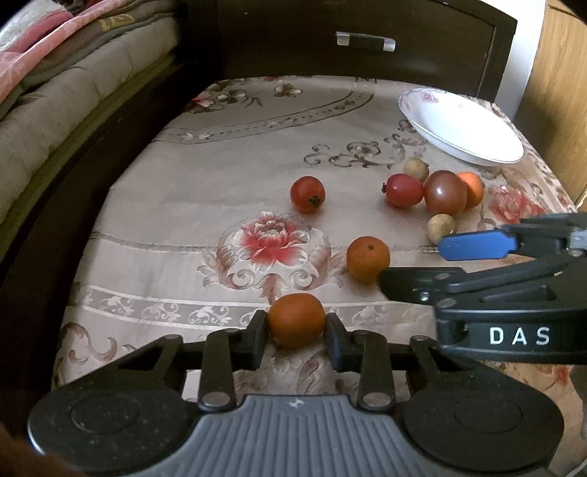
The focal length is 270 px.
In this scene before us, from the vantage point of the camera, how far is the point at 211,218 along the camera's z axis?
21.8cm

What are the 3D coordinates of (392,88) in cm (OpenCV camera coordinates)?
(15.6, -26.9, 36.3)

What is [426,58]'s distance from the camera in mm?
326

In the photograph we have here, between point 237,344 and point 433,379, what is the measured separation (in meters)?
0.08

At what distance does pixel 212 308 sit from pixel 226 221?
0.08 m

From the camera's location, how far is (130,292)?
17.1cm

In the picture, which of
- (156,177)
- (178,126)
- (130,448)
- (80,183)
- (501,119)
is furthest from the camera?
(501,119)

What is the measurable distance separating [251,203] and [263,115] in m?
0.17

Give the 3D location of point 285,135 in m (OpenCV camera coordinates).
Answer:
(-0.011, -0.137, 0.294)

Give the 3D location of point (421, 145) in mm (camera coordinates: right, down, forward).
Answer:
(155, -134, 292)

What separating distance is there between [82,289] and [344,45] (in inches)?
17.53

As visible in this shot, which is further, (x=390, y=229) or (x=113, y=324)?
(x=390, y=229)

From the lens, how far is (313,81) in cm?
37.0

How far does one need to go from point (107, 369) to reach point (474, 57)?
0.58 metres

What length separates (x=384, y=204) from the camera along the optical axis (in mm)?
232

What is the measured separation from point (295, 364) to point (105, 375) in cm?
11.5

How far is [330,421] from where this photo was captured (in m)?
0.05

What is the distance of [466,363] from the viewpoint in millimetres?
74

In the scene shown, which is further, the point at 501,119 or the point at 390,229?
the point at 501,119

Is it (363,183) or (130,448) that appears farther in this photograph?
(363,183)

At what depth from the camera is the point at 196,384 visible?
14.3 centimetres

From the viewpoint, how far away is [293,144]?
0.28m

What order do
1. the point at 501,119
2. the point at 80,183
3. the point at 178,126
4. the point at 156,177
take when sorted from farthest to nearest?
the point at 501,119
the point at 178,126
the point at 156,177
the point at 80,183
